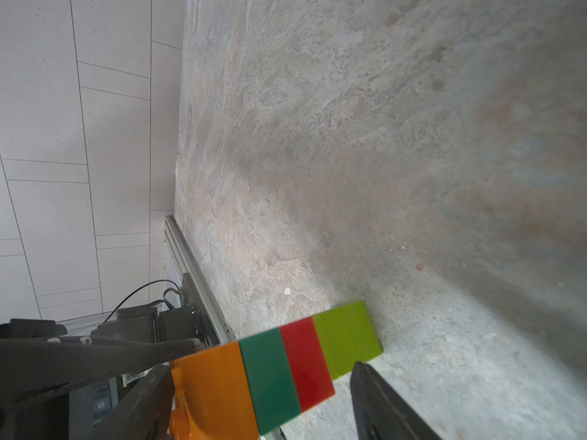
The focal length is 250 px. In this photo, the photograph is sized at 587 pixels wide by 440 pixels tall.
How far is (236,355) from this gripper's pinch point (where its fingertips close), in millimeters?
12

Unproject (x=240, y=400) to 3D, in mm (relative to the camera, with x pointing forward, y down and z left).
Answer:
(91, 65, 21)

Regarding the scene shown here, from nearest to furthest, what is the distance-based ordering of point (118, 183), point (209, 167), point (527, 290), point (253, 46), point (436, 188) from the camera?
point (527, 290) < point (436, 188) < point (253, 46) < point (209, 167) < point (118, 183)

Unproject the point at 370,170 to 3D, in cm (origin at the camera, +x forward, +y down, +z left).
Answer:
(16.0, -2.8, -4.5)

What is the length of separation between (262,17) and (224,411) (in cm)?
29.2

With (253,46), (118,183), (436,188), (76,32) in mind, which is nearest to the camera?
(436,188)

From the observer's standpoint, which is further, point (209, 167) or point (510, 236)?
point (209, 167)

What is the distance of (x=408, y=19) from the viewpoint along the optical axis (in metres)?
0.141

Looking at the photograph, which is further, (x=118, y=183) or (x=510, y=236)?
(x=118, y=183)

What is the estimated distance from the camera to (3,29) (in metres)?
0.350

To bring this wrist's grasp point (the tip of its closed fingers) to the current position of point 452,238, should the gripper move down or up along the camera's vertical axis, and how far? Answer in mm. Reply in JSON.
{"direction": "up", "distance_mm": 47}

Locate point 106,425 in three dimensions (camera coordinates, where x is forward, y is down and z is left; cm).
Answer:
(5.6, 5.0, 4.9)

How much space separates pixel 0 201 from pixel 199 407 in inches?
25.94

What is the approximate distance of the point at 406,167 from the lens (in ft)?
0.472

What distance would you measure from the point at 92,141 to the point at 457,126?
0.619 meters

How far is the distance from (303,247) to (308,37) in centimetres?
15.1

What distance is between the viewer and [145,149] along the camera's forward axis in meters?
0.537

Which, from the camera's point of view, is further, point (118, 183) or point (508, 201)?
point (118, 183)

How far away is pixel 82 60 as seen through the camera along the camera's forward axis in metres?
0.420

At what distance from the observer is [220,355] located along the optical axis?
0.307ft

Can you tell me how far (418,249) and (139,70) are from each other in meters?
0.585

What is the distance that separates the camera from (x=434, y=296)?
5.30 inches

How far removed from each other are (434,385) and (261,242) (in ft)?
0.581

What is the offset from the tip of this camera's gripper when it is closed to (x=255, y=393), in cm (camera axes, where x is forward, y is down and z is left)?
(0.3, 0.9, 0.3)

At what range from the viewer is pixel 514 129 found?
112 mm

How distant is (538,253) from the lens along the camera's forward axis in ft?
0.351

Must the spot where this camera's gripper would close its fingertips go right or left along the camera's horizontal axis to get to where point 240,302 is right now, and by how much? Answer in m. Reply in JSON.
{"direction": "left", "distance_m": 0.058}
